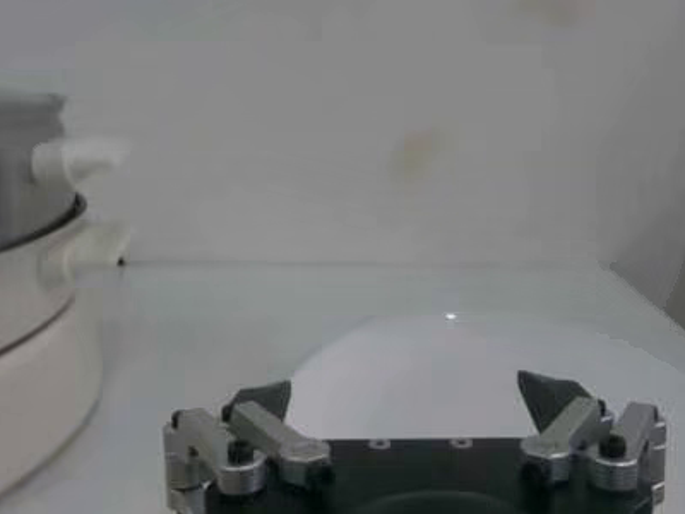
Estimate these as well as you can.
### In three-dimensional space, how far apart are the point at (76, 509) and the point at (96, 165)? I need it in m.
0.205 metres

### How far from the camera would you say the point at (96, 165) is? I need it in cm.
34.7 centimetres

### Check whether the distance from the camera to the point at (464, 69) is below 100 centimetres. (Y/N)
Y

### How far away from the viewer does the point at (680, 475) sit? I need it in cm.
33.6 centimetres

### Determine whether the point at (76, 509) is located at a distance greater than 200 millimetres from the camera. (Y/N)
Y

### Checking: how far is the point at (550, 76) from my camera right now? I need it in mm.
658 millimetres

